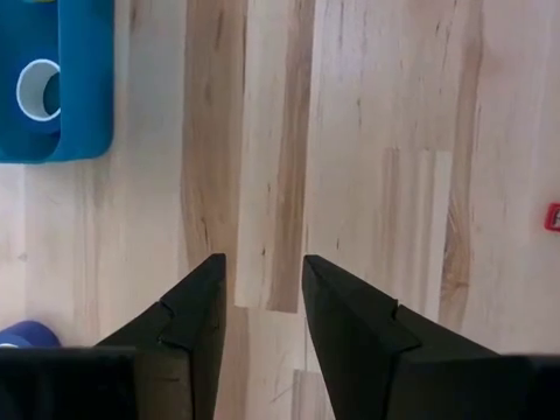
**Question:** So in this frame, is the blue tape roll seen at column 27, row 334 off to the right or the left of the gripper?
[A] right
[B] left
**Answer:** [B] left

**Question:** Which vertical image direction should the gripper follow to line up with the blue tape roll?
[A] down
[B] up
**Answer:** [A] down

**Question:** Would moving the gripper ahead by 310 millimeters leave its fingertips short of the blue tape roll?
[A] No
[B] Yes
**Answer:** [A] No

